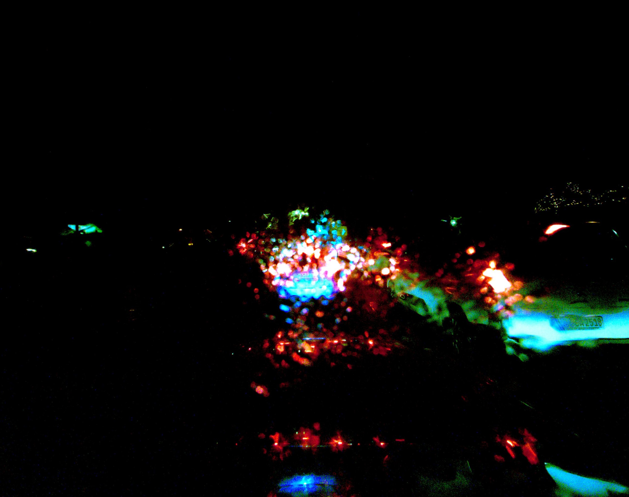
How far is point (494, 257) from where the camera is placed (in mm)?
2727

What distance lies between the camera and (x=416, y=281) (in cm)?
450

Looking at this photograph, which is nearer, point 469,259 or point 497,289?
point 497,289

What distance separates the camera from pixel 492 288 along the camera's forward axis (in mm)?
2651

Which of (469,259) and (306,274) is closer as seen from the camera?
(469,259)

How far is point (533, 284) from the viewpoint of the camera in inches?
102

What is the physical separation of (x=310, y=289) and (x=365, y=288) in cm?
383

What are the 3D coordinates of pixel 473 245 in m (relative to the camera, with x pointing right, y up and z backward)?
(1.95, 0.02, -2.97)

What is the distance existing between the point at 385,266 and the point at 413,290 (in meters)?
5.26

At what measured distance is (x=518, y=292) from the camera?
8.53 ft

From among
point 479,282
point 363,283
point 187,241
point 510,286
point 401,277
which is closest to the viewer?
point 510,286

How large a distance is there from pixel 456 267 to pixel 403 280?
6.52 feet

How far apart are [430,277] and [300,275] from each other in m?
2.90

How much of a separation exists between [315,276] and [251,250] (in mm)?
37674

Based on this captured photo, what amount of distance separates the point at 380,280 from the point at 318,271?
4838mm

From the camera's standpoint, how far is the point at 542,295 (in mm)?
2580

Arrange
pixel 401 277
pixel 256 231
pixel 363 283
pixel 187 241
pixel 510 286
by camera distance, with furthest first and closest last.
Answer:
1. pixel 256 231
2. pixel 187 241
3. pixel 363 283
4. pixel 401 277
5. pixel 510 286

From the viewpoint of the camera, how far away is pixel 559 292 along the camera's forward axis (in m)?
2.56

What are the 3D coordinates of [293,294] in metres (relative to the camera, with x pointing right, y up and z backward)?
(-0.61, -1.12, -5.63)

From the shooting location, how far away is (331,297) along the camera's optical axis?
5655 millimetres

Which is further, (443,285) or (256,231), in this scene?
(256,231)

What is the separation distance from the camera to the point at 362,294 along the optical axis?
770 centimetres

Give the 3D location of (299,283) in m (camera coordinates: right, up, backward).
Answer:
(-0.46, -0.86, -5.70)
